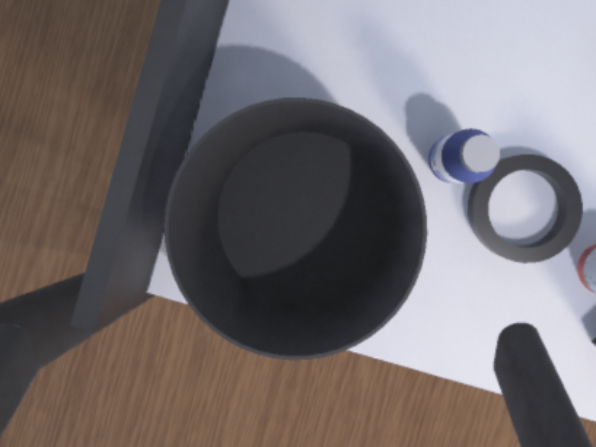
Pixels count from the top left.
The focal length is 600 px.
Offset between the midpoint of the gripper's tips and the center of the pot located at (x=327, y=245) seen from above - 1.5cm
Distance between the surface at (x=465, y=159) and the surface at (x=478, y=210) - 11.0cm
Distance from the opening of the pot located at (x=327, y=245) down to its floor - 14.9cm
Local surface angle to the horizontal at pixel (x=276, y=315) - 84 degrees
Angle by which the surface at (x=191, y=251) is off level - 87 degrees
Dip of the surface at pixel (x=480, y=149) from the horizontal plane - 0 degrees
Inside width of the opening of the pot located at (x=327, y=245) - 19.3cm
